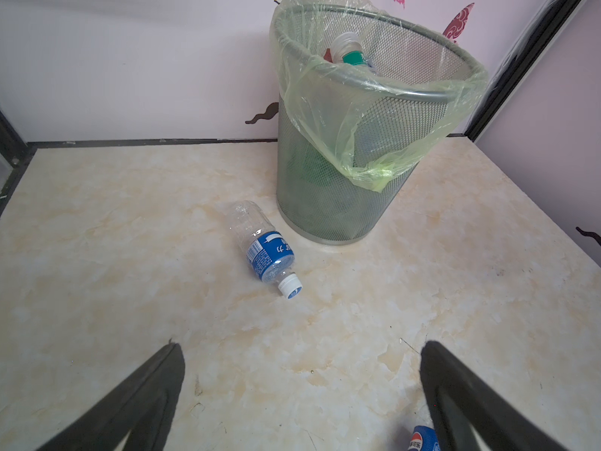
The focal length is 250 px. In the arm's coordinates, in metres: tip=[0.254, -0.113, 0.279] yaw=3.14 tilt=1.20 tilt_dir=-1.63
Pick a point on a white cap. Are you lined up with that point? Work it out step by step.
White cap: pixel (289, 286)
Where the gripper would land if it went straight down: (267, 425)
Gap right in the picture: about 0.020 m
Gap up in the picture: about 0.142 m
Picture right, in the arm's axes = (cos(yaw), sin(yaw)) = (cos(3.14), sin(3.14)) = (-1.000, 0.002)
Picture up, in the arm's axes = (-sin(yaw), cos(yaw)) = (-0.002, -1.000)
Move = gap right * picture right + gap up * picture up = 0.020 * (-1.000, 0.002) + 0.142 * (-0.002, -1.000) = (-0.020, -0.142) m
Target = tip + move = (0.254, -0.113) + (-0.020, -0.142) = (0.234, -0.255) m
Length of the move = sqrt((-0.020)^2 + (-0.142)^2) = 0.143 m
Lined up (within 0.02 m)? 0.143 >= 0.02, so no
